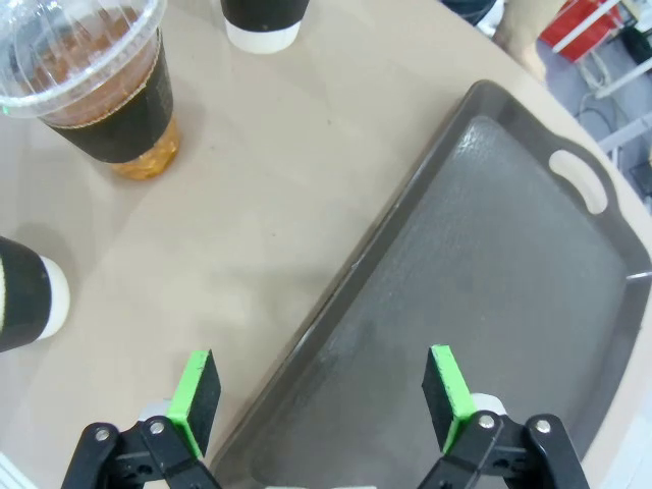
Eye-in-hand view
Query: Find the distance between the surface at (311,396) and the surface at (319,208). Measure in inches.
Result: Estimated: 5.2 in.
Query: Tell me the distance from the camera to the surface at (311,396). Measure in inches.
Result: About 9.4 in from the camera.
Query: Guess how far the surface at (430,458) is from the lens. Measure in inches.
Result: 9.8 in or so.
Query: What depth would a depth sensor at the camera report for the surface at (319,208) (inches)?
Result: Roughly 10.2 in from the viewpoint.
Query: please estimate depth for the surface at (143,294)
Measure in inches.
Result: That's 9.1 in.
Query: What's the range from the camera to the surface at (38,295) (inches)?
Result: Roughly 6.8 in from the viewpoint.
